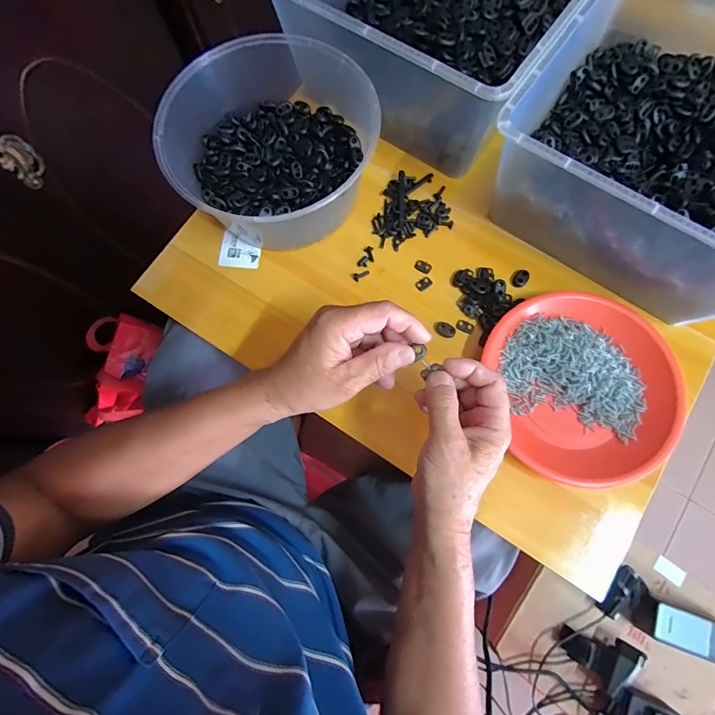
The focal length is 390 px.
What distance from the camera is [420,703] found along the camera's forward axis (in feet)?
0.97

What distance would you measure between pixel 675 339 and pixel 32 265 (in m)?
0.88

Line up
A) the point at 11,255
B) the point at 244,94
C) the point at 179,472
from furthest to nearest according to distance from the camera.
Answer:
the point at 11,255 > the point at 244,94 > the point at 179,472

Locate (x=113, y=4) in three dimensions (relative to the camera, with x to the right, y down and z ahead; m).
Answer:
(-0.318, -0.460, 0.510)

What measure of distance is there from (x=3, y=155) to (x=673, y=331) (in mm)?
807

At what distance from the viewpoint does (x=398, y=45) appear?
0.36m

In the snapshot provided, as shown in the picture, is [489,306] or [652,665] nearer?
[489,306]

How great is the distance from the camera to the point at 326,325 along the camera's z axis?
0.970 feet

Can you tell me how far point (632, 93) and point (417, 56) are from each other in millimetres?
269

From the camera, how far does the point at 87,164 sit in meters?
0.58

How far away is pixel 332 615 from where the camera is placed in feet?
1.24

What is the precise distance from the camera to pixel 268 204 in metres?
0.44

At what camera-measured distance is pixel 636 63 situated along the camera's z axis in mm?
444

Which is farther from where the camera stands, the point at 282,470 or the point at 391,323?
the point at 282,470

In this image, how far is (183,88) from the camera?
417 millimetres

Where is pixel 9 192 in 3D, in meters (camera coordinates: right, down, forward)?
(-0.453, -0.216, 0.510)

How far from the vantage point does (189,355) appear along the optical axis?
47.4 centimetres

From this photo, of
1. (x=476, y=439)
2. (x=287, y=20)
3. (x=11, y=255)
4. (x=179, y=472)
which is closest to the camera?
(x=476, y=439)

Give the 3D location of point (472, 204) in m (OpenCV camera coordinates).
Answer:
(0.139, -0.186, 0.476)

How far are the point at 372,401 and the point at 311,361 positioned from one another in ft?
0.46

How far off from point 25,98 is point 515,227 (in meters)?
0.59

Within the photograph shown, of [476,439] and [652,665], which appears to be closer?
[476,439]

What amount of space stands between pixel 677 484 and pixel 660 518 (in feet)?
0.30
